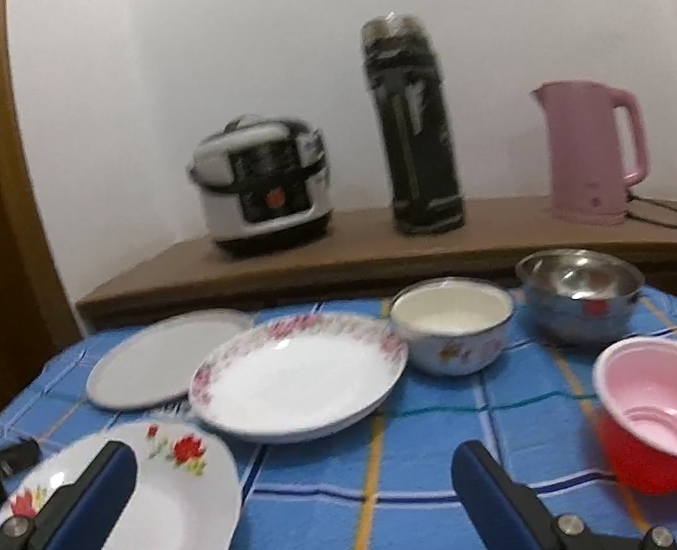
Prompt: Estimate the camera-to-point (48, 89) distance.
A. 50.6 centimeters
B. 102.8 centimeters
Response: A. 50.6 centimeters

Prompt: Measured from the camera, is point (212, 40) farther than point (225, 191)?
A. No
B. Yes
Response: B. Yes

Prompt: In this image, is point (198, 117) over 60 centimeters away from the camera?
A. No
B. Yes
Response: B. Yes

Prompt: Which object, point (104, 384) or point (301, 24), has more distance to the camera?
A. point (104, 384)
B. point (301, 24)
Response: B. point (301, 24)

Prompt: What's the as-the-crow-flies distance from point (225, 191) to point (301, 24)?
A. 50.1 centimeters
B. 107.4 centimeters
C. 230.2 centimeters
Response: A. 50.1 centimeters

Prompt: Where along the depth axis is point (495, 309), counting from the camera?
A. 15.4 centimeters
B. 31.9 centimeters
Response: B. 31.9 centimeters

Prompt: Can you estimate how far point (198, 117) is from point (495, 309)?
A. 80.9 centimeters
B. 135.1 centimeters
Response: A. 80.9 centimeters

